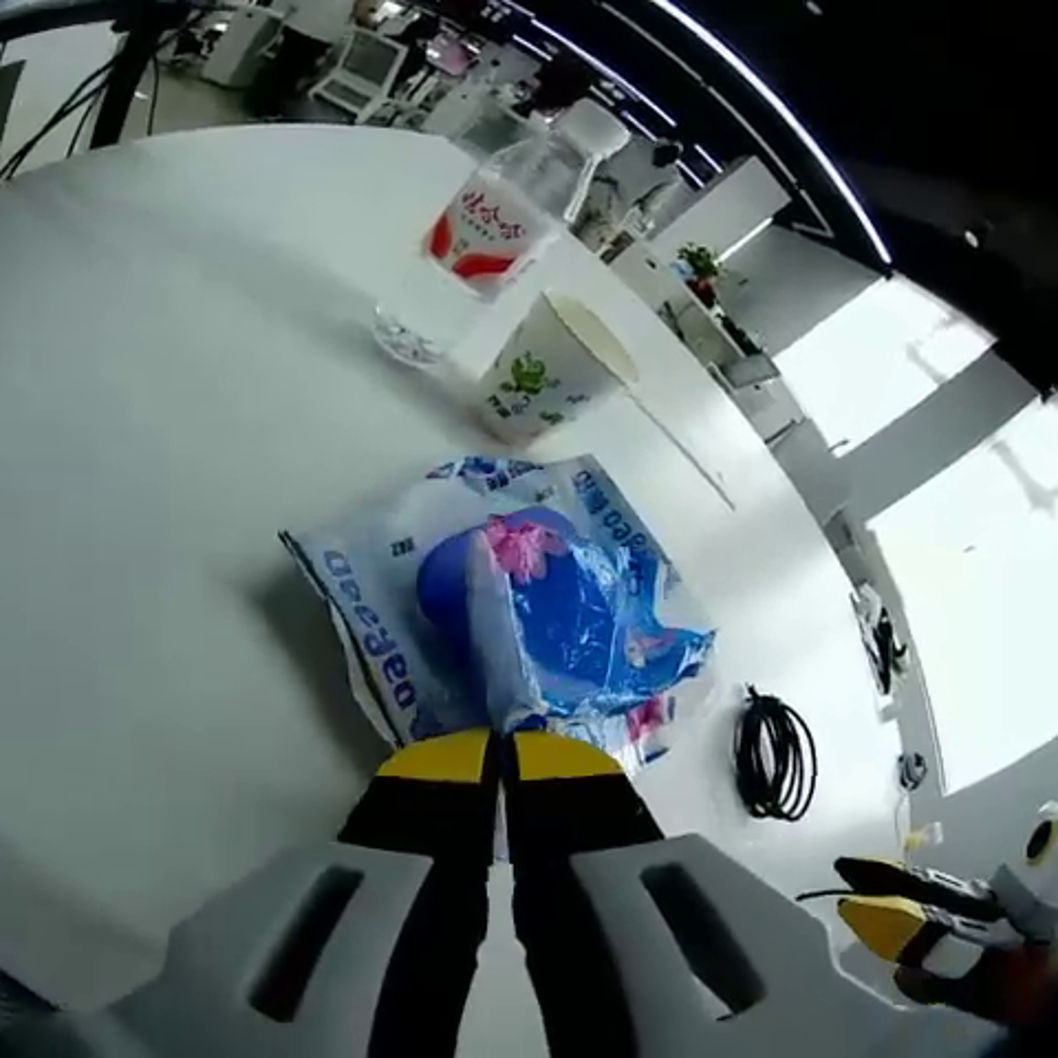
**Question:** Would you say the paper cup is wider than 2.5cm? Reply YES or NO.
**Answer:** YES

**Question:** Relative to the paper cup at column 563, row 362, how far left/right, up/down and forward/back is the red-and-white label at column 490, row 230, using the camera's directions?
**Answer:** Left by 3.6cm, then up by 5.5cm, then back by 3.9cm

